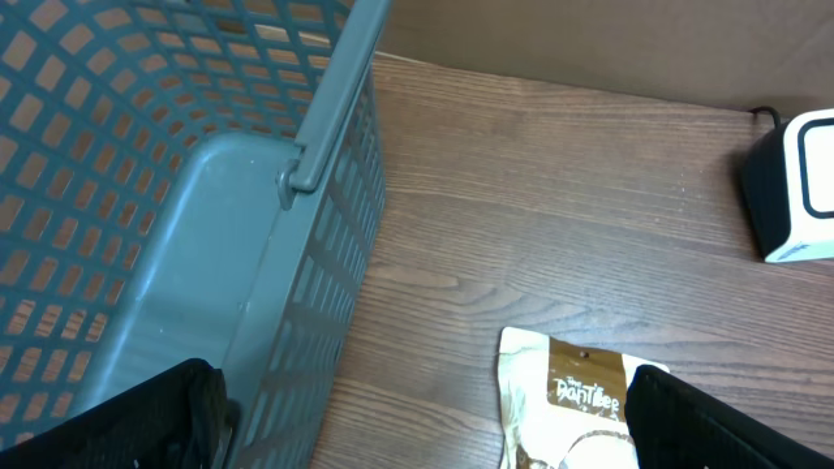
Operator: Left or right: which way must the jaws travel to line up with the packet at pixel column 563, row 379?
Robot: Right
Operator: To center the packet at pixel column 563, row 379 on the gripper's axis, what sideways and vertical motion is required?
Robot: 12.6 cm to the right, 20.3 cm down
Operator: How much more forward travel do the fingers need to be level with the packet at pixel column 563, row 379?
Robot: 20.5 cm
